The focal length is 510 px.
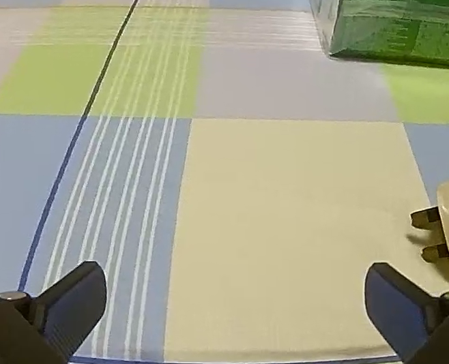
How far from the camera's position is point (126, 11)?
1.453 ft

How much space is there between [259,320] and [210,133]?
0.445 ft

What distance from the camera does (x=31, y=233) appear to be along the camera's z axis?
0.842 ft

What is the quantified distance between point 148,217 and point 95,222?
1.13 inches

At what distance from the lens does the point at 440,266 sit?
248mm

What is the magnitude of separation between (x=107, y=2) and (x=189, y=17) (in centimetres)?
8.4

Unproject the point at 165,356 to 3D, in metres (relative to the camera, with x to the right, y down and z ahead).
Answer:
(-0.026, 0.076, 0.212)

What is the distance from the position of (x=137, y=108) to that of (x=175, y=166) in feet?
0.203

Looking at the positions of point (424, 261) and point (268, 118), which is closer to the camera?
point (424, 261)

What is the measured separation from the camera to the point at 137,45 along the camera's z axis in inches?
15.68

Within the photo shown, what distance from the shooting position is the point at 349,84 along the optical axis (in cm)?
36.8

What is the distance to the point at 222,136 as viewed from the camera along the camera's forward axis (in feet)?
1.046

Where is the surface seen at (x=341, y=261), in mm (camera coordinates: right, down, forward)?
(59, 41, 252)

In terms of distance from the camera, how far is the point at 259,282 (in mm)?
243

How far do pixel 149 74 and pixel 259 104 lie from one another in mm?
85

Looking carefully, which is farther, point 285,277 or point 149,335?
point 285,277

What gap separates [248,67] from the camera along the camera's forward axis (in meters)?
0.380

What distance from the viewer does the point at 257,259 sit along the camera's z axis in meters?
0.252

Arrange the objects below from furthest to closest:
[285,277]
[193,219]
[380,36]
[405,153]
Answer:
[380,36]
[405,153]
[193,219]
[285,277]

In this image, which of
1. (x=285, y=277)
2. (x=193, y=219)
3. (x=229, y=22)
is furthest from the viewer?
(x=229, y=22)

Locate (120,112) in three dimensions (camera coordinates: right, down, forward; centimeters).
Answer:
(-7.0, -4.6, 33.3)

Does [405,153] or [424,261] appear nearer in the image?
[424,261]

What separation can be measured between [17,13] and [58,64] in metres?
0.113
